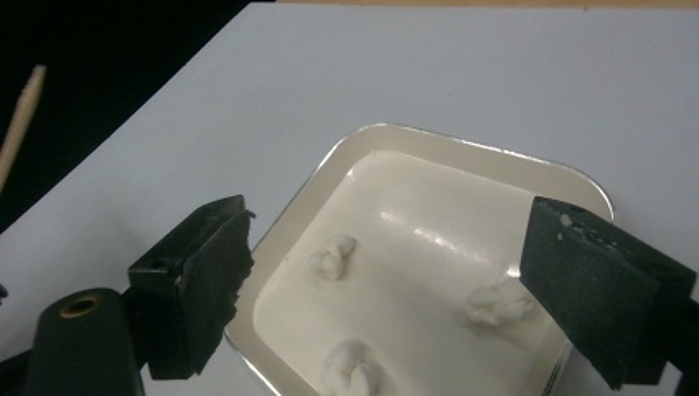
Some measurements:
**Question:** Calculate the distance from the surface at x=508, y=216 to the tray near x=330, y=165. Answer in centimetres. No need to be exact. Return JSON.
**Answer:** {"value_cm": 11}

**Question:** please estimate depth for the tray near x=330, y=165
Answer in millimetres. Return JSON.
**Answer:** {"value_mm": 223}

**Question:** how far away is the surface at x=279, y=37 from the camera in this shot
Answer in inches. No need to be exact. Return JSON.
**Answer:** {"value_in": 15}

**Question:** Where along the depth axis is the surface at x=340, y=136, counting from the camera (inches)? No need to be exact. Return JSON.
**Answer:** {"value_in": 10}

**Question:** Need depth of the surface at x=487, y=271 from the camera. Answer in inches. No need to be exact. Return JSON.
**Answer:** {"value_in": 6}

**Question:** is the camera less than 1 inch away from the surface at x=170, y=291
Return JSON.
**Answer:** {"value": false}

